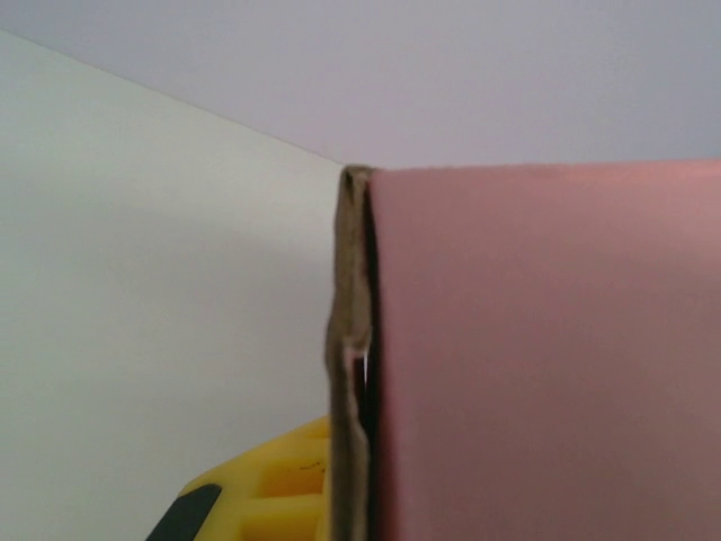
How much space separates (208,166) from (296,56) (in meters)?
0.185

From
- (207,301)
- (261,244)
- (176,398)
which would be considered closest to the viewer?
(176,398)

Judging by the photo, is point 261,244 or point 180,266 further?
point 261,244

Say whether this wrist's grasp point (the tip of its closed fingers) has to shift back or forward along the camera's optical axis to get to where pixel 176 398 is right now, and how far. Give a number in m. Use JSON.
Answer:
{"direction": "forward", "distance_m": 0.166}

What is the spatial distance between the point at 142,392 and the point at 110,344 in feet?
0.121

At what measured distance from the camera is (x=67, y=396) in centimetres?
23.4

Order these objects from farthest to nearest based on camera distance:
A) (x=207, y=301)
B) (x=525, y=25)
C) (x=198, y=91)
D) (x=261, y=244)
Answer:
1. (x=198, y=91)
2. (x=525, y=25)
3. (x=261, y=244)
4. (x=207, y=301)

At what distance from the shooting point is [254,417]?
0.273 metres

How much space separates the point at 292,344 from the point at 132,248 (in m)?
0.133

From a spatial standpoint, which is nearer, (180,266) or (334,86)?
(180,266)

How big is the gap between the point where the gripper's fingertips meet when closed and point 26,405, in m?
0.218

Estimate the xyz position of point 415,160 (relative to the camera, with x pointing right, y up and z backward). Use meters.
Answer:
(0.076, 0.143, -0.575)

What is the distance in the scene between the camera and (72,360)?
0.248 metres

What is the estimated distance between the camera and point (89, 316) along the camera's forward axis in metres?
0.268

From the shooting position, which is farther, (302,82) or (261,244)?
(302,82)

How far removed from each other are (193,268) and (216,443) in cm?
13.1

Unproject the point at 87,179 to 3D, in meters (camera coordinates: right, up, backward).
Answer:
(-0.207, 0.070, -0.336)

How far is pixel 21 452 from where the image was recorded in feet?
0.691

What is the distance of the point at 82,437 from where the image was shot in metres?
0.225

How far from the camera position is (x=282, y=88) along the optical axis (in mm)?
526

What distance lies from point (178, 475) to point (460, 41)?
47.5cm

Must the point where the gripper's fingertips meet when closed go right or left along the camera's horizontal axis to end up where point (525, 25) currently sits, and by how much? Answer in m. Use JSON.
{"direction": "right", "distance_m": 0.172}

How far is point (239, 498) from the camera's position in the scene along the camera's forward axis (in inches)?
2.39

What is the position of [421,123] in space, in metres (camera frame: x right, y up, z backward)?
(0.080, 0.180, -0.540)

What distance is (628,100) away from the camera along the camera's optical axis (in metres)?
0.487

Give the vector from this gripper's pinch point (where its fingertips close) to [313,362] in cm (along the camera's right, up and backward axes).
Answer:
(-3.3, -3.2, -22.7)

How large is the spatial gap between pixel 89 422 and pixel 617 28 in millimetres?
559
